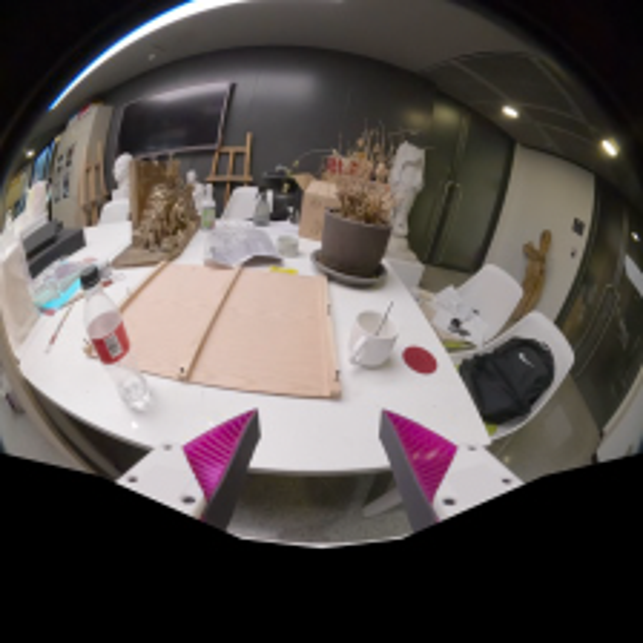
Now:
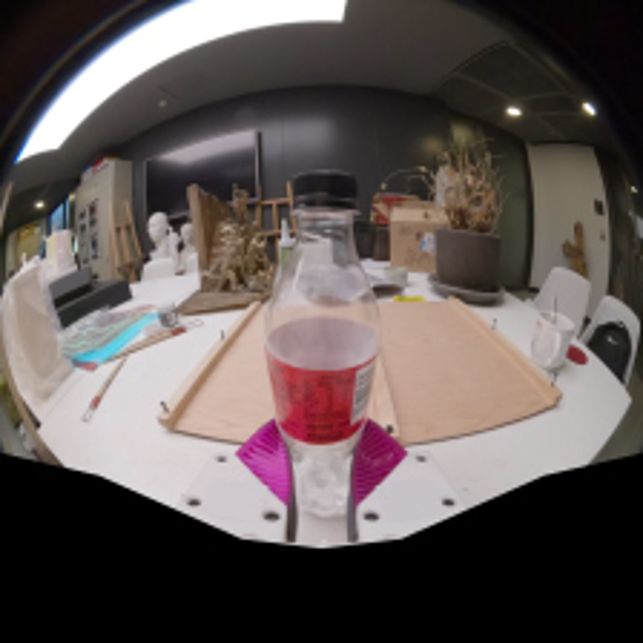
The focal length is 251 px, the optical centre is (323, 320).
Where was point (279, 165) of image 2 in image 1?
[246, 113]
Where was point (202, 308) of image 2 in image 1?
[128, 263]
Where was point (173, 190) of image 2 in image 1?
[143, 132]
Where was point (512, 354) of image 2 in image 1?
[324, 340]
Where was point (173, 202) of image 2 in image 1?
[141, 143]
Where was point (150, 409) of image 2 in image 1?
[80, 343]
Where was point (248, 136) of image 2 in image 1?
[222, 86]
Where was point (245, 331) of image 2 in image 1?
[148, 286]
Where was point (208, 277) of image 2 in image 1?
[137, 235]
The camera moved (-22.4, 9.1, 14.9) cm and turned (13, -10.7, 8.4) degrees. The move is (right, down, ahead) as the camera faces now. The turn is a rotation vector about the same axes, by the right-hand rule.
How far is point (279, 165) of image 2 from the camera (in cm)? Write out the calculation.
Same point in image 1: (246, 113)
Lens distortion: too large to triangulate
Depth ≈ 224.5 cm
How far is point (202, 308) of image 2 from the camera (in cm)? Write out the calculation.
Same point in image 1: (128, 263)
Lens distortion: too large to triangulate
Depth ≈ 64.3 cm
